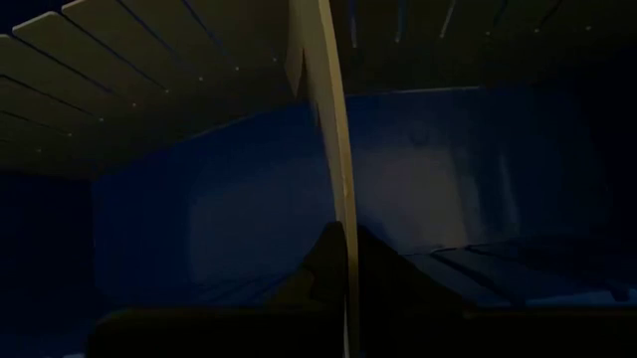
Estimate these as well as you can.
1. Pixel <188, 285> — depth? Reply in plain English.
It's about 25.8 cm away.
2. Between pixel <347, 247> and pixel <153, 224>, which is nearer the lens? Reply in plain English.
Should be pixel <347, 247>.
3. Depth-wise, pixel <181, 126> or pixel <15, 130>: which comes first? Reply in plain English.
I'd say pixel <15, 130>.
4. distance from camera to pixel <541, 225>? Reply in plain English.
I'd estimate 23.5 cm.
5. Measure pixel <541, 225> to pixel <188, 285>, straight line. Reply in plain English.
Straight line: 27.5 cm.
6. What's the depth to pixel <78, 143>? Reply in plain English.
It's about 22.8 cm away.
